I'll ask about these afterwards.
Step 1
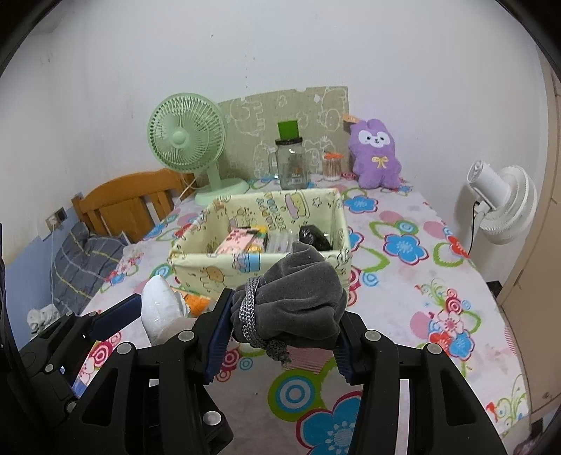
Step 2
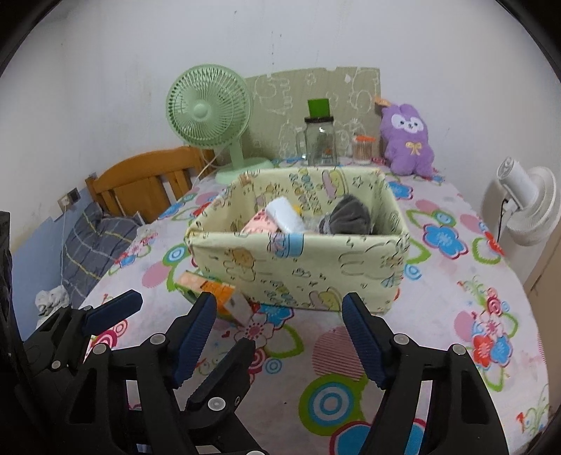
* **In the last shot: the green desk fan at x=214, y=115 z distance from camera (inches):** 15.8
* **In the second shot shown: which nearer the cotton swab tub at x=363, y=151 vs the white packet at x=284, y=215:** white packet
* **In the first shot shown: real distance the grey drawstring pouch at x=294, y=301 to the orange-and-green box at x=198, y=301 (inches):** 6.6
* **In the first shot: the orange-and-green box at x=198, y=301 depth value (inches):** 8.6
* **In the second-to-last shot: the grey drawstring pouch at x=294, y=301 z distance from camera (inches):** 3.3
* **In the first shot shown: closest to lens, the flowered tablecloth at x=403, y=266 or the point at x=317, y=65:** flowered tablecloth at x=403, y=266
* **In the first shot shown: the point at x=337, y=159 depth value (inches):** 22.1
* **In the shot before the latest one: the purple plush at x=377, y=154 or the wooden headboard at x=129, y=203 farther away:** wooden headboard
